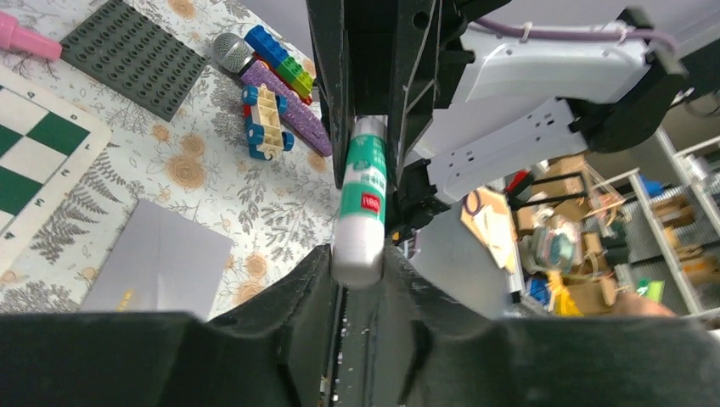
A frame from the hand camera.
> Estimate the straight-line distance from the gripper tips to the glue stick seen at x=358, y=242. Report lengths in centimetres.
1.6 centimetres
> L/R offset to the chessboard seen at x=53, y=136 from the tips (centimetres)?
30.1 centimetres left
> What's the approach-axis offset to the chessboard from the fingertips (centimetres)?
20.0 centimetres
